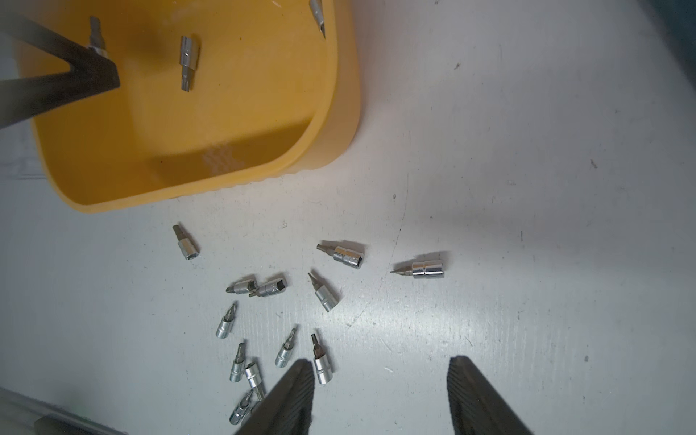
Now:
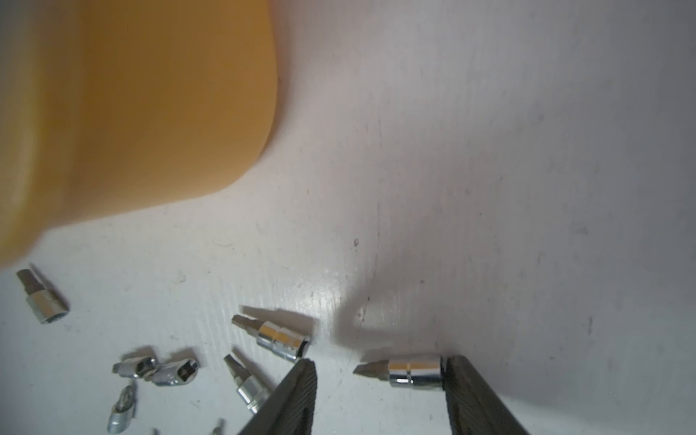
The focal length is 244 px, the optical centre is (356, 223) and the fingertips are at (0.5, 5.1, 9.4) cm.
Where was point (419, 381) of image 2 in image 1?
[431, 272]
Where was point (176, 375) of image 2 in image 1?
[276, 286]
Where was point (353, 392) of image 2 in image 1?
[388, 293]
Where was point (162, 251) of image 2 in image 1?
[274, 208]
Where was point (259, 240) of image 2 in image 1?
[337, 198]
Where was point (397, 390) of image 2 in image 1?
[416, 282]
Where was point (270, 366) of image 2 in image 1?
[336, 280]
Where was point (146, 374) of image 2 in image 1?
[251, 290]
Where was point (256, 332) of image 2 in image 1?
[332, 251]
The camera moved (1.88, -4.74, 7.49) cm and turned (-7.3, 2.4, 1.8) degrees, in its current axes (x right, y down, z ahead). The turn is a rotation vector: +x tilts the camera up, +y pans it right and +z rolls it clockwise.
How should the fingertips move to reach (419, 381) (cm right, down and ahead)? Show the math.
Match in image 1: (431, 272)
Lens distortion: small
Corrected for the turn = (431, 272) rotated by (7.3, -2.4, -1.8) degrees = (420, 238)
Shift in y = 238 − 381 = -143 px
Pixels from centre = 238 − 223 = 15 px
Depth = (focal length × move down − pixels from centre × move ahead) / shift = (244 × (-4.74) − 15 × 7.49) / (-143) = (-1156.56 − 112.35) / (-143) = -1268.91 / (-143) = 8.9 cm
Right of the camera ≈ 2.3 cm
Down from the camera ≈ 5.4 cm
From the fingertips = (right, down, depth) − fingertips = (2.3, 5.4, 8.9) − (0.5, 5.1, 9.4) = (1.8, 0.3, -0.5) cm
Between the fingers? yes
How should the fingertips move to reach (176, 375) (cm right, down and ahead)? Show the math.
Match in image 1: (276, 286)
Lens distortion: small
Corrected for the turn = (276, 286) rotated by (7.3, -2.4, -1.8) degrees = (268, 257)
Shift in y = 257 − 375 = -118 px
Pixels from centre = 257 − 223 = 34 px
Depth = (focal length × move down − pixels from centre × move ahead) / shift = (244 × (-4.74) − 34 × 7.49) / (-118) = (-1156.56 − 254.66) / (-118) = -1411.22 / (-118) = 12.0 cm
Right of the camera ≈ -8.9 cm
Down from the camera ≈ 7.0 cm
From the fingertips = (right, down, depth) − fingertips = (-8.9, 7.0, 12.0) − (0.5, 5.1, 9.4) = (-9.4, 1.9, 2.6) cm
Between the fingers? no
